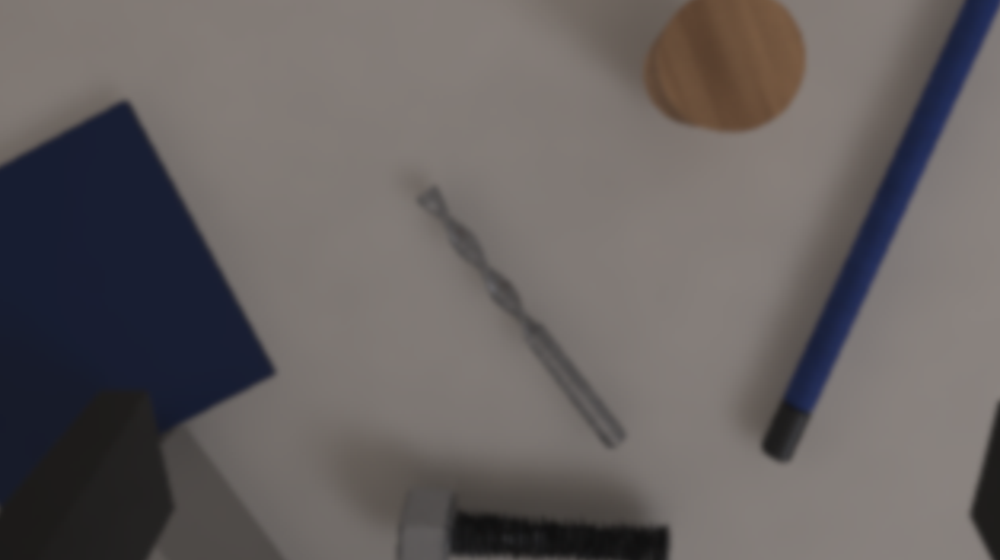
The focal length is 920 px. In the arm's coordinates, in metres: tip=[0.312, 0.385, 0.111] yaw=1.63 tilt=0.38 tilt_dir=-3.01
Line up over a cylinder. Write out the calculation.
Cylinder: at (727, 62)
Spot straight below the gripper: (591, 258)
Offset right in the picture ~ 0.025 m
Offset up in the picture ~ 0.047 m
Picture right, in the arm's axes = (cos(yaw), sin(yaw)) = (cos(1.63), sin(1.63)) = (-0.059, 0.998)
Picture up, in the arm's axes = (-sin(yaw), cos(yaw)) = (-0.998, -0.059)
Move = offset right * picture right + offset up * picture up = 0.025 * (-0.059, 0.998) + 0.047 * (-0.998, -0.059) = (-0.048, 0.022) m
New position = tip + move = (0.312, 0.385) + (-0.048, 0.022) = (0.264, 0.407) m
Length of the move = sqrt((-0.048)**2 + 0.022**2) = 0.053 m
Lined up before the move (within 0.02 m)? 0.053 >= 0.02, so no
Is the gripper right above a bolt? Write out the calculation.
Bolt: at (507, 536)
Spot straight below the gripper: (591, 258)
Offset right in the picture ~ -0.019 m
Offset up in the picture ~ -0.067 m
Picture right, in the arm's axes = (cos(yaw), sin(yaw)) = (cos(1.63), sin(1.63)) = (-0.059, 0.998)
Picture up, in the arm's axes = (-sin(yaw), cos(yaw)) = (-0.998, -0.059)
Move = offset right * picture right + offset up * picture up = -0.019 * (-0.059, 0.998) + (-0.067) * (-0.998, -0.059) = (0.068, -0.015) m
New position = tip + move = (0.312, 0.385) + (0.068, -0.015) = (0.380, 0.370) m
Length of the move = sqrt(0.068**2 + (-0.015)**2) = 0.070 m
Lined up (within 0.02 m)? 0.070 >= 0.02, so no
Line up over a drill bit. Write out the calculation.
Drill bit: at (530, 326)
Spot straight below the gripper: (591, 258)
Offset right in the picture ~ -0.015 m
Offset up in the picture ~ -0.017 m
Picture right, in the arm's axes = (cos(yaw), sin(yaw)) = (cos(1.63), sin(1.63)) = (-0.059, 0.998)
Picture up, in the arm's axes = (-sin(yaw), cos(yaw)) = (-0.998, -0.059)
Move = offset right * picture right + offset up * picture up = -0.015 * (-0.059, 0.998) + (-0.017) * (-0.998, -0.059) = (0.018, -0.014) m
New position = tip + move = (0.312, 0.385) + (0.018, -0.014) = (0.330, 0.371) m
Length of the move = sqrt(0.018**2 + (-0.014)**2) = 0.023 m
Lined up before the move (within 0.02 m)? 0.023 >= 0.02, so no
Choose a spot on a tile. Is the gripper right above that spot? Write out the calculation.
Tile: at (62, 297)
Spot straight below the gripper: (591, 258)
Offset right in the picture ~ -0.134 m
Offset up in the picture ~ -0.013 m
Picture right, in the arm's axes = (cos(yaw), sin(yaw)) = (cos(1.63), sin(1.63)) = (-0.059, 0.998)
Picture up, in the arm's axes = (-sin(yaw), cos(yaw)) = (-0.998, -0.059)
Move = offset right * picture right + offset up * picture up = -0.134 * (-0.059, 0.998) + (-0.013) * (-0.998, -0.059) = (0.021, -0.133) m
New position = tip + move = (0.312, 0.385) + (0.021, -0.133) = (0.333, 0.252) m
Length of the move = sqrt(0.021**2 + (-0.133)**2) = 0.135 m
Lined up (within 0.02 m)? 0.135 >= 0.02, so no
